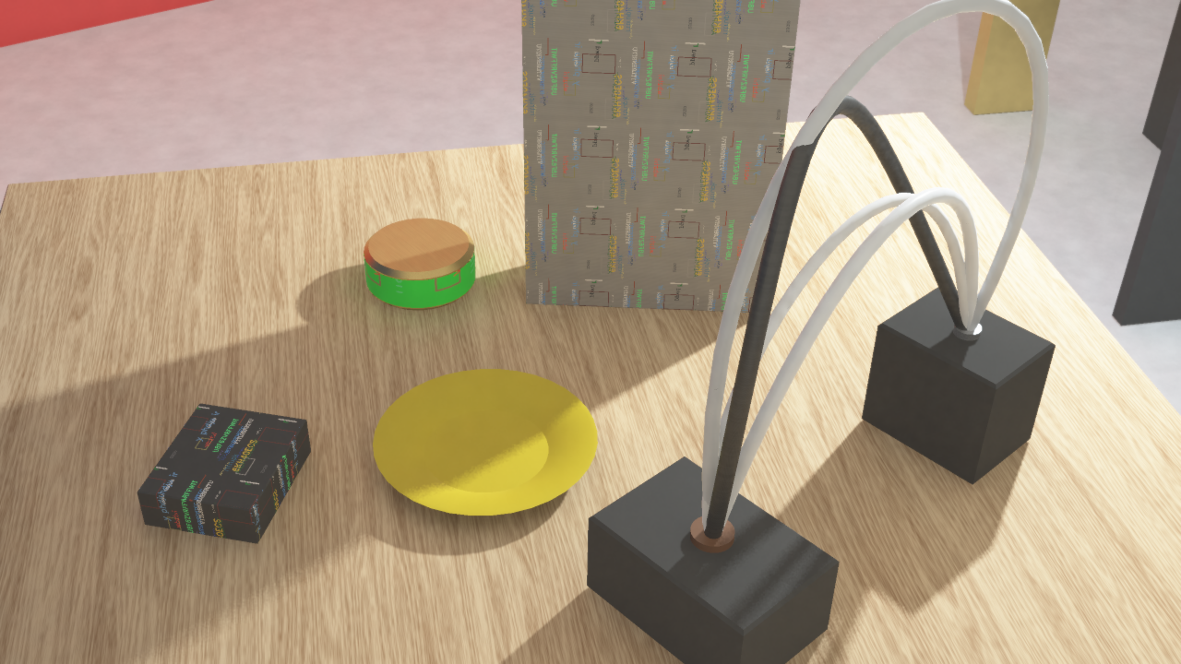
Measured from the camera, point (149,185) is 1.175 meters away.
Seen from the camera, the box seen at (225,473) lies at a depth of 0.837 meters.
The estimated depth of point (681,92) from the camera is 0.928 meters.
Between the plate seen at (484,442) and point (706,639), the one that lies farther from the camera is the plate seen at (484,442).
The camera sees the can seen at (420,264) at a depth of 1.019 meters.
